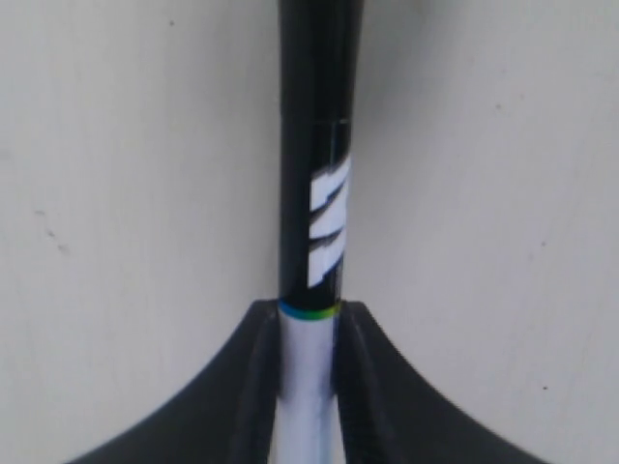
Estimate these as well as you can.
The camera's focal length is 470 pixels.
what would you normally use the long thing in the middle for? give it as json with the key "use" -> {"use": "writing or drawing"}
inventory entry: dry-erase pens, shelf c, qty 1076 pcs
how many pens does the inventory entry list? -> 1076 pcs
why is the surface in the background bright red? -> it's not red, it's a pale greyish white.
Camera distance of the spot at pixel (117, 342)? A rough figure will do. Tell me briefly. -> Somewhere near 14 cm.
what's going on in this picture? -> a black and white marker-like stick with a thin coloured band lies upright in the view between two dark gripper fingers, over a pale speckled surface.
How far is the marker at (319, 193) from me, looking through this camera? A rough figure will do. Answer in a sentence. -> I'd estimate 9 cm.
